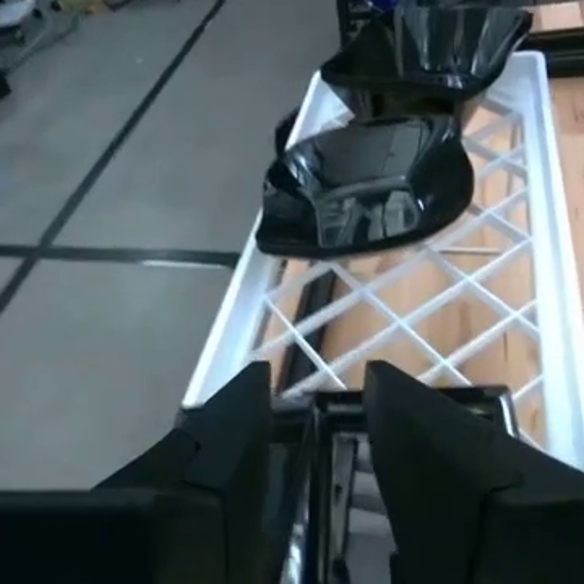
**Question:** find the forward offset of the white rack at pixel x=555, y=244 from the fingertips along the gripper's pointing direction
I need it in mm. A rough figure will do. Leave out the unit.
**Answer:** 116

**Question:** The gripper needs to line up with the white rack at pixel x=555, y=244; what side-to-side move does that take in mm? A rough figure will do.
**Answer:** 107 to the right

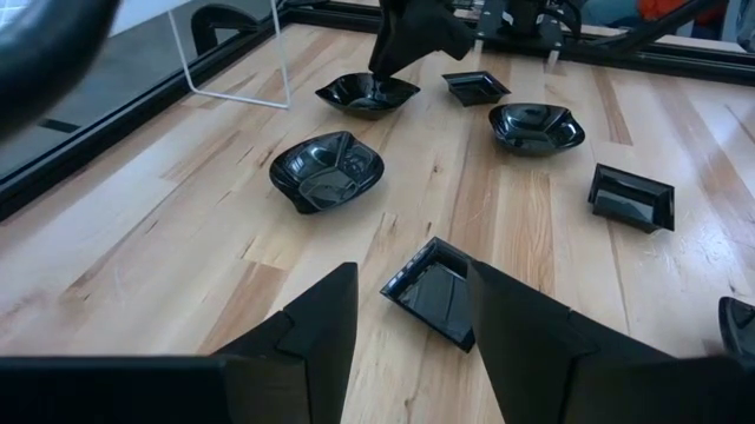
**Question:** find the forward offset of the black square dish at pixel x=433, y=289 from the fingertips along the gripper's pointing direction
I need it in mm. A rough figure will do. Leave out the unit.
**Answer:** 118

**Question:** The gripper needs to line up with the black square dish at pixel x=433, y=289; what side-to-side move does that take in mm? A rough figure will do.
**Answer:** 24 to the right

